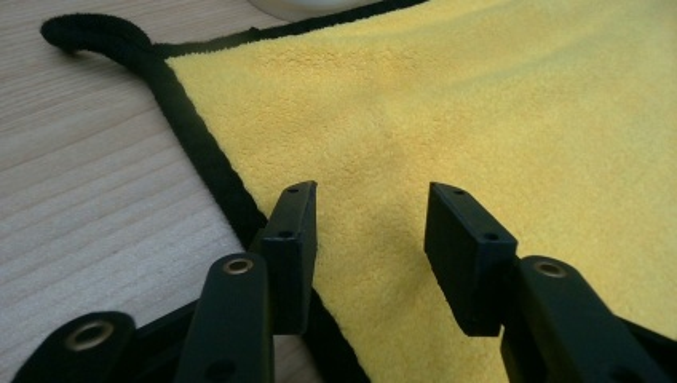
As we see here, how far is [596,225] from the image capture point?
5.42 inches

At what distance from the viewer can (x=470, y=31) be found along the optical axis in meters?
0.188

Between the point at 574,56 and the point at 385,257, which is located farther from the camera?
the point at 574,56

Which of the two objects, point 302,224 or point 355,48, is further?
point 355,48

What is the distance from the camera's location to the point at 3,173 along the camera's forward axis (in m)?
0.107

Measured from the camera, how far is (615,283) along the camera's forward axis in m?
0.126

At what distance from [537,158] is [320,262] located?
0.107 m

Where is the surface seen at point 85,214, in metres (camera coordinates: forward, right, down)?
(0.106, -0.078, 0.007)

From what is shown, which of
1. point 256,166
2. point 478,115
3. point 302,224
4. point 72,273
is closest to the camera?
point 302,224

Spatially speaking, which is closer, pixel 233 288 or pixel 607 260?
pixel 233 288

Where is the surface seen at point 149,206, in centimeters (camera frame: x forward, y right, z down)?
(11.1, -6.1, 0.5)

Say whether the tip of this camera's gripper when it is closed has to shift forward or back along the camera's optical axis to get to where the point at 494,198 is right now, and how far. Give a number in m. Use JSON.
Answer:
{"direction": "forward", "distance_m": 0.022}

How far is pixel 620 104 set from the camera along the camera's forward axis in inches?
7.05

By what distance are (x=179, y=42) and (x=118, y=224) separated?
0.276 ft

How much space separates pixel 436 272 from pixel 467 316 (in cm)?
2.2

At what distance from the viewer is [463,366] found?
10.4 cm

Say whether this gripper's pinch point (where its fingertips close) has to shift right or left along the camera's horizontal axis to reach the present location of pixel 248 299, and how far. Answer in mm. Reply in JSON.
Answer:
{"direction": "left", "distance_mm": 25}

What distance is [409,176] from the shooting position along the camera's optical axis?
134mm

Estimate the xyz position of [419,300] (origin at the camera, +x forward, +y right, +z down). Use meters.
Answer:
(0.111, 0.026, 0.035)

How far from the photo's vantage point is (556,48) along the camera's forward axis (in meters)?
0.195

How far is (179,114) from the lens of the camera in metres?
0.128

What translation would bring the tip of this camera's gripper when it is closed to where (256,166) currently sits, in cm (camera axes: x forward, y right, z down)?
(1.1, -3.9, -1.6)

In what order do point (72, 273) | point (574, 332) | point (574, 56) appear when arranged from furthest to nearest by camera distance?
point (574, 56) → point (72, 273) → point (574, 332)

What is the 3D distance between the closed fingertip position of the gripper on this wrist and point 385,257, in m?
0.016

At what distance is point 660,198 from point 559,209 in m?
0.054

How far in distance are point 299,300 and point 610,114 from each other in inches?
7.39

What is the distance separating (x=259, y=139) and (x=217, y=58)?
1.78 inches
